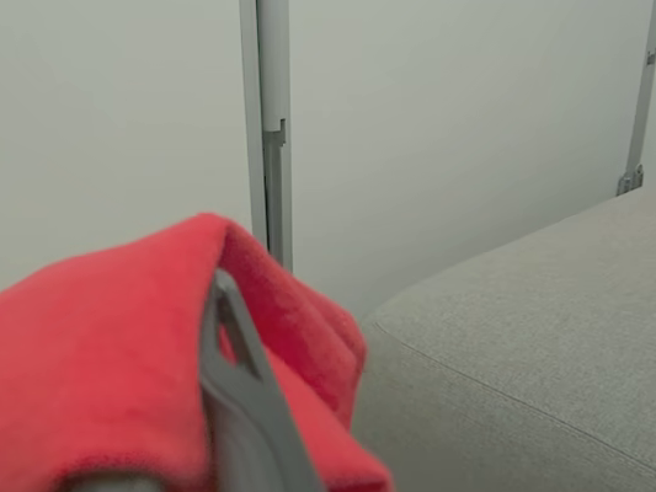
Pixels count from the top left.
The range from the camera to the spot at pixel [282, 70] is 80 centimetres.
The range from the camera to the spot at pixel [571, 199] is 146 centimetres.
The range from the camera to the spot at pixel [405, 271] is 111 centimetres.
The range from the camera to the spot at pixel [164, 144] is 70 centimetres.
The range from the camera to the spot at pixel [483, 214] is 123 centimetres.
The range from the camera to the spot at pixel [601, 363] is 54 centimetres.
